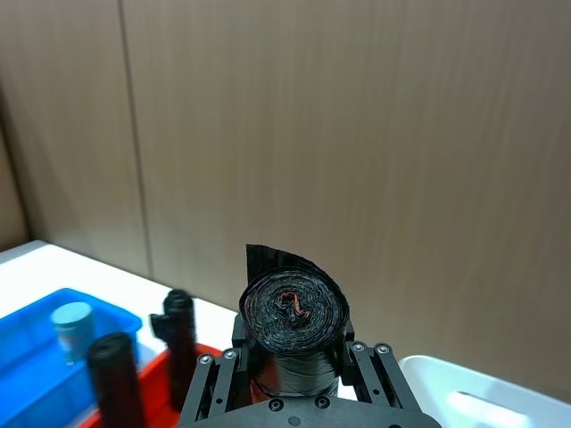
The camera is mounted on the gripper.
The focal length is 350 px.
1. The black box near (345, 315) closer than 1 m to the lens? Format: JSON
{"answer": null}
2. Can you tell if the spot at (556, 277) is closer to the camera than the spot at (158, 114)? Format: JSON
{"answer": true}
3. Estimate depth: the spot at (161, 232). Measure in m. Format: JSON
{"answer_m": 0.662}
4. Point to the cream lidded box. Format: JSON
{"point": null}
